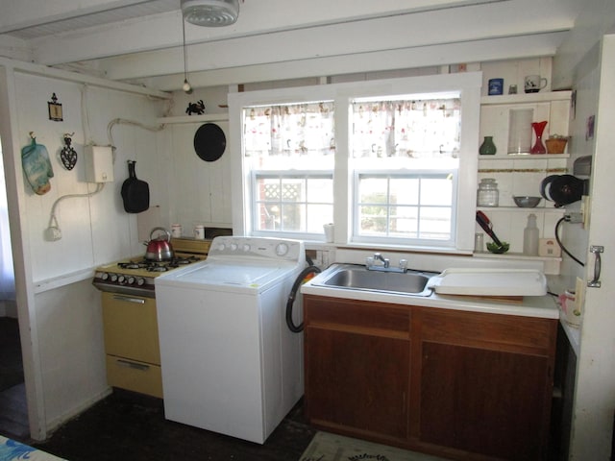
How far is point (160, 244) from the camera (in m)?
3.113
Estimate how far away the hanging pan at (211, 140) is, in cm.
332.4
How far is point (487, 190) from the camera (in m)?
2.607
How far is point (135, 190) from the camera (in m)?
3.178
